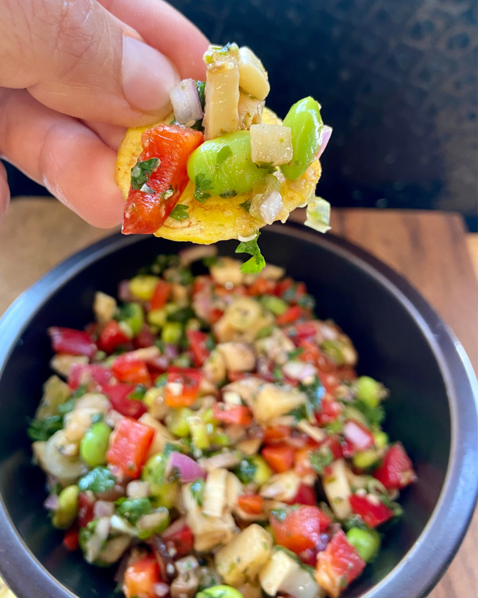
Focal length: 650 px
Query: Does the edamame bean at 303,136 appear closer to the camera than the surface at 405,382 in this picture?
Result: Yes
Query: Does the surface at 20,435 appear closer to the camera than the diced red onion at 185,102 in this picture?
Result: No
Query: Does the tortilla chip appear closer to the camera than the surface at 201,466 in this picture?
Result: Yes
